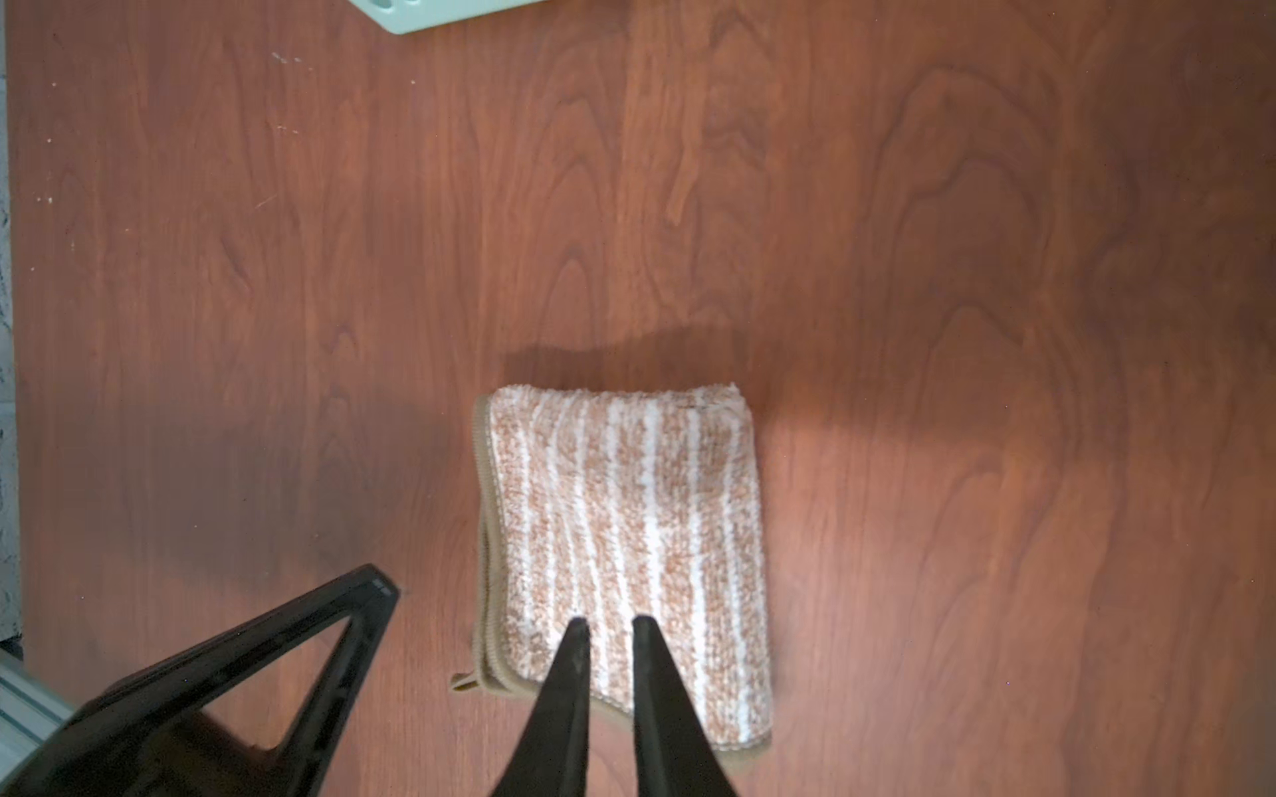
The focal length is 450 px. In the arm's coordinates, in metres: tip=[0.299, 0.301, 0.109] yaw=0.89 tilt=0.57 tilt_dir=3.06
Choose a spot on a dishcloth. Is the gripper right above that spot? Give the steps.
Dishcloth: pixel (622, 521)
Where the gripper would land: (691, 545)
Offset right in the picture ≈ -0.026 m
Offset up in the picture ≈ 0.006 m
Picture right, in the arm's axes = (cos(yaw), sin(yaw)) = (cos(0.89), sin(0.89)) = (0.629, 0.777)
Picture up, in the arm's axes = (-sin(yaw), cos(yaw)) = (-0.777, 0.629)
Move = offset right · picture right + offset up · picture up = -0.026 · (0.629, 0.777) + 0.006 · (-0.777, 0.629) = (-0.021, -0.016) m
Goal = tip + move = (0.299, 0.301) + (-0.021, -0.016) = (0.278, 0.285) m
Distance to move = √((-0.021)² + (-0.016)²) = 0.026 m
Lined up (within 0.02 m)? 0.026 ≥ 0.02, so no
